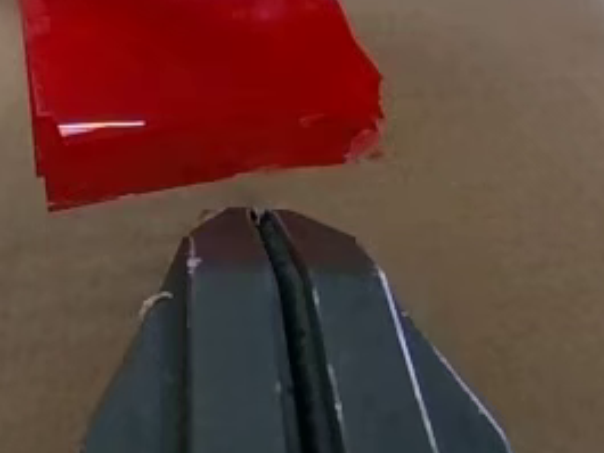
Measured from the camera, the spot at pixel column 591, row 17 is 14.7 cm away.
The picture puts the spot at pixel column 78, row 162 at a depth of 11.0 cm.
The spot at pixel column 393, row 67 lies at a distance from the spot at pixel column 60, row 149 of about 4.9 cm.
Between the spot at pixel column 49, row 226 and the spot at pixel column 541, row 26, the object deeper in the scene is the spot at pixel column 541, row 26.
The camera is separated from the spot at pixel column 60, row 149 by 11.1 cm.
